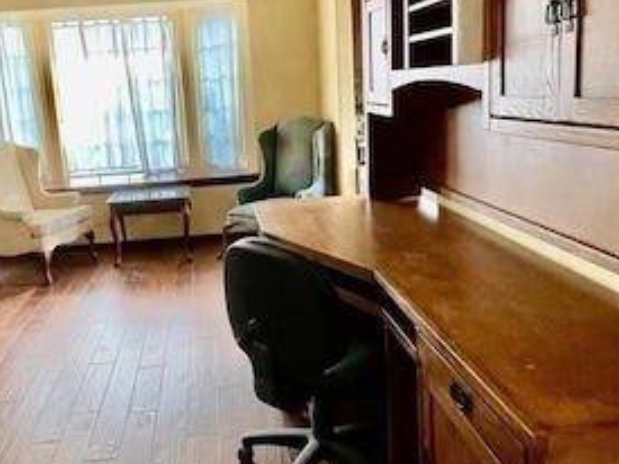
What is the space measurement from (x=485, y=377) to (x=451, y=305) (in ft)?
1.20

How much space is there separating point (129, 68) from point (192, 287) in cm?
199

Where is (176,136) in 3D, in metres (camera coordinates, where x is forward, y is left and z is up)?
(4.96, 1.19, 0.85)

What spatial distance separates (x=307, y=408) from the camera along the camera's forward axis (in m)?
2.19

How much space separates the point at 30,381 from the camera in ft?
9.41

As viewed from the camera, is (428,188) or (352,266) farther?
(428,188)

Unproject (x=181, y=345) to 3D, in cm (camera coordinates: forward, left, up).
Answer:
(325, 73, -61)

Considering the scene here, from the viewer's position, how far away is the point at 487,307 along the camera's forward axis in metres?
1.55

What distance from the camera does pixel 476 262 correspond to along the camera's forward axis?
1908 mm

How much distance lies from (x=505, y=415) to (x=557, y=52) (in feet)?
2.51

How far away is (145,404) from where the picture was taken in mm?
2683

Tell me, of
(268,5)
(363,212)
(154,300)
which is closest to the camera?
(363,212)

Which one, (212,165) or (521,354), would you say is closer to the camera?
(521,354)

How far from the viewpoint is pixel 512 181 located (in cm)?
208

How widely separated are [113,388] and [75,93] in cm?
293

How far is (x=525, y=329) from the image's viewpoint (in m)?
1.42

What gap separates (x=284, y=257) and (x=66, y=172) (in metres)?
3.89

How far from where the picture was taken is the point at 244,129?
5010 millimetres

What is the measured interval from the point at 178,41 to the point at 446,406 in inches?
164

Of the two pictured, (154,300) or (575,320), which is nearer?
(575,320)

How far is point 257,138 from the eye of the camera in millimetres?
4935

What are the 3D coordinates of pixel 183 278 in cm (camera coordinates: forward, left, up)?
(435, 97, -32)

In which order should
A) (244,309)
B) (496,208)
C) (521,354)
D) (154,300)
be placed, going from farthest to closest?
(154,300), (496,208), (244,309), (521,354)
